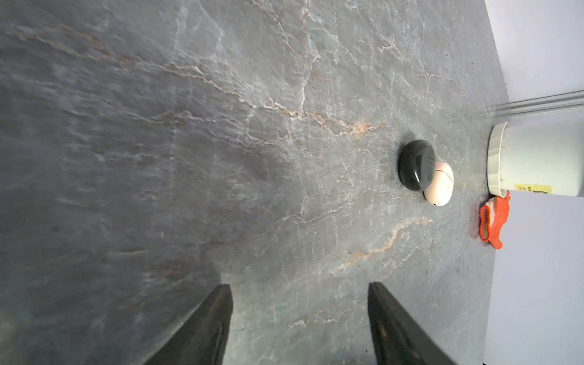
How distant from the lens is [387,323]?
0.08 metres

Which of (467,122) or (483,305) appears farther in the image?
(483,305)

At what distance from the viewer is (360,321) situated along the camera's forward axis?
0.592ft

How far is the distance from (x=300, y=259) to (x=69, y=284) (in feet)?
0.35

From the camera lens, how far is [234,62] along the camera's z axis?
0.338 ft

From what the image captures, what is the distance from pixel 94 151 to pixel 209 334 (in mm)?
74

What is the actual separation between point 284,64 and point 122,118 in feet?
0.28

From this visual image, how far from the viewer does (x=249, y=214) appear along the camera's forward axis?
0.11m

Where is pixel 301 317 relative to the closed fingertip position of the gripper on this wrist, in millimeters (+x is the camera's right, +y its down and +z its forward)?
(4, 36, 44)

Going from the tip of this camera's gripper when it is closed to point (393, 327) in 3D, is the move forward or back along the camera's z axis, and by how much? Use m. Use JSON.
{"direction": "back", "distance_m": 0.022}

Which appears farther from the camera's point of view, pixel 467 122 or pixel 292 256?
pixel 467 122

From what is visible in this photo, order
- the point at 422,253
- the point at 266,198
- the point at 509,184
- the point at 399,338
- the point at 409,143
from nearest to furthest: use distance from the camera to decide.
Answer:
the point at 399,338
the point at 266,198
the point at 409,143
the point at 422,253
the point at 509,184

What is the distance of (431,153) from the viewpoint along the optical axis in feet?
0.68

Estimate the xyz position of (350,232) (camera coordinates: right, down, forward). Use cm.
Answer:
(4.4, 4.0, 16.6)

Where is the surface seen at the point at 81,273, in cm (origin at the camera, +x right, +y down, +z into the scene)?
(-7.7, 3.1, 7.3)

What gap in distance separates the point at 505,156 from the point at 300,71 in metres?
0.54

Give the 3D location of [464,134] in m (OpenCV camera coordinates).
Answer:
(0.281, -0.071, 0.341)

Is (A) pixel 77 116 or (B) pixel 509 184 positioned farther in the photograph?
(B) pixel 509 184

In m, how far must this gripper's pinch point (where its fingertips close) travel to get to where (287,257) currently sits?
0.04

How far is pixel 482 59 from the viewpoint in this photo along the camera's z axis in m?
0.39

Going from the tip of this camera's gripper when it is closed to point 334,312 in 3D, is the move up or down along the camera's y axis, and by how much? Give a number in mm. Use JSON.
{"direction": "down", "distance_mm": 45}

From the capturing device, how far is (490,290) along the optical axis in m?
0.55

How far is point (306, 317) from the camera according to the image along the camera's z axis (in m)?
0.14

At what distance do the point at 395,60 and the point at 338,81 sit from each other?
0.09 m

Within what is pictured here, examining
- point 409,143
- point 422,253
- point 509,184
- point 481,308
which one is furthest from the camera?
point 481,308

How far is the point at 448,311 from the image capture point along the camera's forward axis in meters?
0.33

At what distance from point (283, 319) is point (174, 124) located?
120 millimetres
